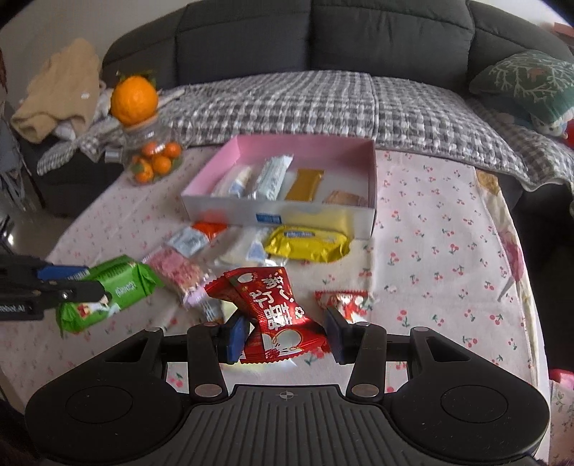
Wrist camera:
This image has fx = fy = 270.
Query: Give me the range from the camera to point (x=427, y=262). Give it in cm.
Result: 27.3 centimeters
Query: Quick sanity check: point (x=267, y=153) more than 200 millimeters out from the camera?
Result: yes
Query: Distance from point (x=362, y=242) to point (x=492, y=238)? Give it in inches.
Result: 7.6 inches
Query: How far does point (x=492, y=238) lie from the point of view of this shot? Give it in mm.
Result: 287 millimeters
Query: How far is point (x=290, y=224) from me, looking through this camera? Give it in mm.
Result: 316 millimeters
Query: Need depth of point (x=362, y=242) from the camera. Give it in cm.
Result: 30.4 centimeters
